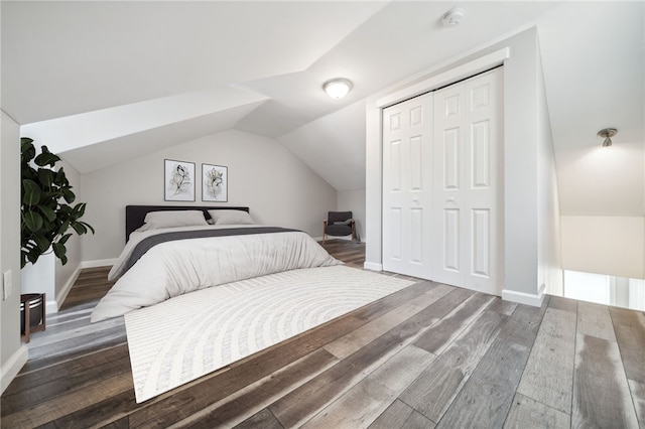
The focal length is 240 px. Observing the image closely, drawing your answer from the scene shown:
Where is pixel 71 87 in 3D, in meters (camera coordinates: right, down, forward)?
(-1.16, -0.59, 1.12)

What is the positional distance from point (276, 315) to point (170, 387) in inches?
30.4

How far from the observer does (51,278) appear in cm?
181

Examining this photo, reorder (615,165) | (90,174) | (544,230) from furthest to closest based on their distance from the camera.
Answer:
(90,174)
(615,165)
(544,230)

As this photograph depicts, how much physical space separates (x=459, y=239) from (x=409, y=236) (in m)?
0.53

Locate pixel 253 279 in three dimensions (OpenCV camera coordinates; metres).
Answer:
(-0.74, 0.70, 2.62)

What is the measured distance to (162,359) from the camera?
1220 mm

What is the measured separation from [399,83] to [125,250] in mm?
3655

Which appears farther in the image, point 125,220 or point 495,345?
point 125,220

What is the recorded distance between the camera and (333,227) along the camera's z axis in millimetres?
5625

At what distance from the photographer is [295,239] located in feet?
10.2

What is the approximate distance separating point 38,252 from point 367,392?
1985mm

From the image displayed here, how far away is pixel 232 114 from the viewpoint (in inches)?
140

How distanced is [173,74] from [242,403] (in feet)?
5.41

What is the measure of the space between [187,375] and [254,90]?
3171mm

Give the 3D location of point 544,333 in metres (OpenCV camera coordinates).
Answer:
(1.38, 0.74, 1.50)

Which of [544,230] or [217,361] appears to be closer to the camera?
[217,361]

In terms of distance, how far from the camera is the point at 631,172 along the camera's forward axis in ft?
8.92

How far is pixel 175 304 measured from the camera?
1.93 metres

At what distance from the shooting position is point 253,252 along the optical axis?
269 cm

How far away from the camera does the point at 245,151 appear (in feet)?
16.4

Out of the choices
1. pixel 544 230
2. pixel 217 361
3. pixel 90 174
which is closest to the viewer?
pixel 217 361

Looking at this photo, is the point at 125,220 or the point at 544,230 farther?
the point at 125,220
